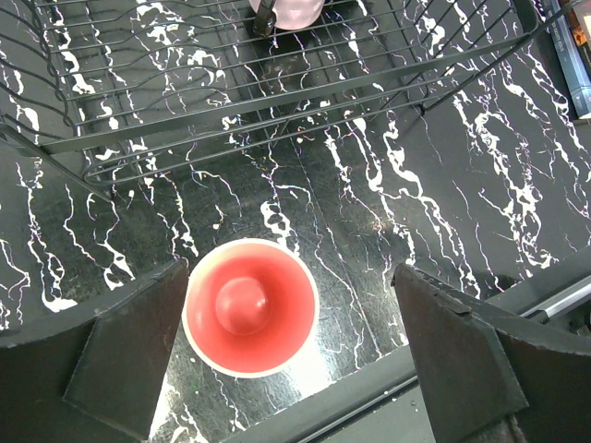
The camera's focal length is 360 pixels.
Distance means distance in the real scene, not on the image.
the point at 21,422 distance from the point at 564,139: 62.4 cm
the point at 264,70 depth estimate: 41.7 cm
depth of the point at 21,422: 6.2 cm
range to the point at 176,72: 39.4 cm
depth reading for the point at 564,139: 49.7 cm
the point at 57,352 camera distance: 6.7 cm
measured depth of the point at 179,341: 34.5 cm
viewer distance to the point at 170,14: 40.5 cm
